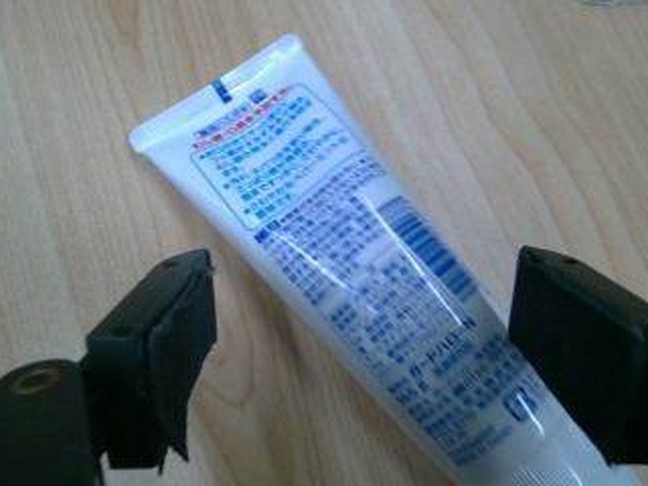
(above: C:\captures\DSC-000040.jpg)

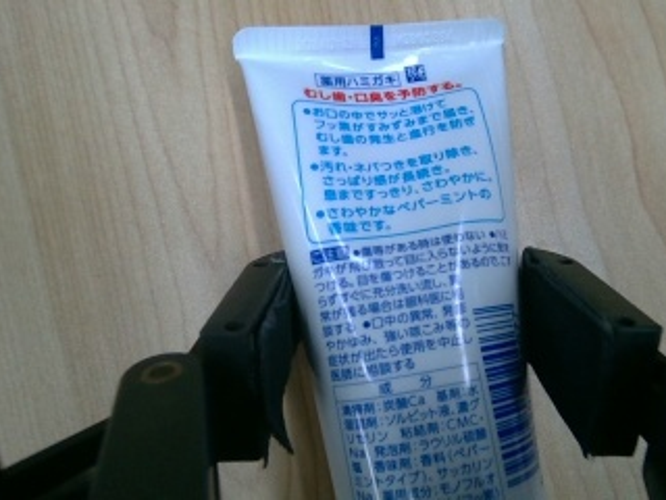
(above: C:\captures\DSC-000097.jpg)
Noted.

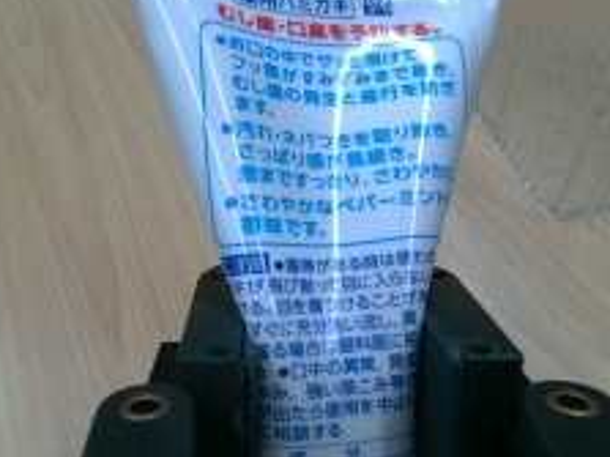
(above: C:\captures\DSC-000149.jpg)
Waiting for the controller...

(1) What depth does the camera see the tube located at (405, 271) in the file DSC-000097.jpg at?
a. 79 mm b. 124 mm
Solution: a
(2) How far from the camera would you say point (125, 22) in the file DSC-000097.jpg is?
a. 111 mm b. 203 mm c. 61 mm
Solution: a
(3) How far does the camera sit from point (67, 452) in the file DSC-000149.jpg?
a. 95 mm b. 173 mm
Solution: b
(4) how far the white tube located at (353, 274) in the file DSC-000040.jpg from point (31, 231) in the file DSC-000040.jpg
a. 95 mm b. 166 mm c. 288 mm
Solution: a
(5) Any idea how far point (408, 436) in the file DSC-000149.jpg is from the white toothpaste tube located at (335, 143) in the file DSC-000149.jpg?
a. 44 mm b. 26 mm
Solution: a
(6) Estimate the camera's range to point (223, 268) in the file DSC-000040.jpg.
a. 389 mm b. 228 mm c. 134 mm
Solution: c
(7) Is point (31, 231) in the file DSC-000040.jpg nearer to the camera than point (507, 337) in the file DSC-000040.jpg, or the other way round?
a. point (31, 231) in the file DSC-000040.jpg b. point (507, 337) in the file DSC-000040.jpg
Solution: b
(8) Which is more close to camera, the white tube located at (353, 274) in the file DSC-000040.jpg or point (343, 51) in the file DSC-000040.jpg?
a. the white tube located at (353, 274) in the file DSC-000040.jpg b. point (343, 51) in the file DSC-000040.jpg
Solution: a
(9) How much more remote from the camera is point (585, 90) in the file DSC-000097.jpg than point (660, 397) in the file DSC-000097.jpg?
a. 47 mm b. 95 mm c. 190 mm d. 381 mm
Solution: a
